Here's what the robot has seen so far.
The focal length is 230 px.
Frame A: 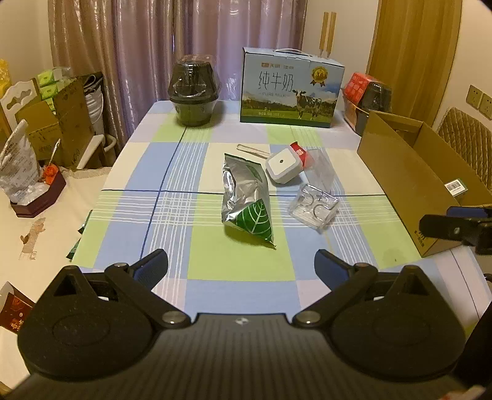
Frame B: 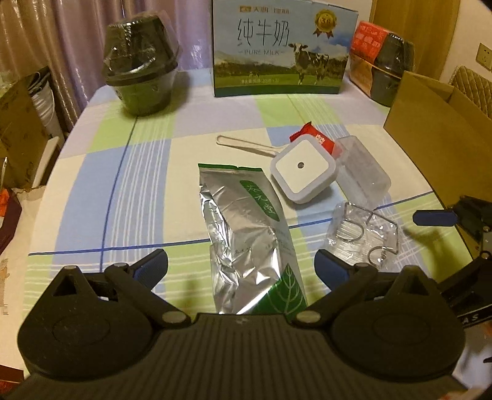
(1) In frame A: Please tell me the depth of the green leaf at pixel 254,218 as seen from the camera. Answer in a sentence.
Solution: The green leaf at pixel 254,218 sits 333 millimeters from the camera.
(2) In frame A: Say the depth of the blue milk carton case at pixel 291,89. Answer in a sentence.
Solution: The depth at the blue milk carton case at pixel 291,89 is 556 millimeters.
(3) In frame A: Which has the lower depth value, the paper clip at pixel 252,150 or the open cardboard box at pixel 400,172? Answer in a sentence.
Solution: Of the paper clip at pixel 252,150 and the open cardboard box at pixel 400,172, the lower depth value goes to the open cardboard box.
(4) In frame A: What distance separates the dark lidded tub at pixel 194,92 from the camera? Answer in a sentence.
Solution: The distance from the camera to the dark lidded tub at pixel 194,92 is 502 millimeters.
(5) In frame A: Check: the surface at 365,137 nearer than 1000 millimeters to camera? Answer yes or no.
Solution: Yes
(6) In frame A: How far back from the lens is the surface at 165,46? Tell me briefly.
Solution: The surface at 165,46 sits 1179 millimeters from the camera.
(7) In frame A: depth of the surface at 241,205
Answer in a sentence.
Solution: The surface at 241,205 lies at roughly 339 millimeters from the camera.
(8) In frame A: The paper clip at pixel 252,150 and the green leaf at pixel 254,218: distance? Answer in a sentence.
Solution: The Euclidean distance from the paper clip at pixel 252,150 to the green leaf at pixel 254,218 measures 231 millimeters.
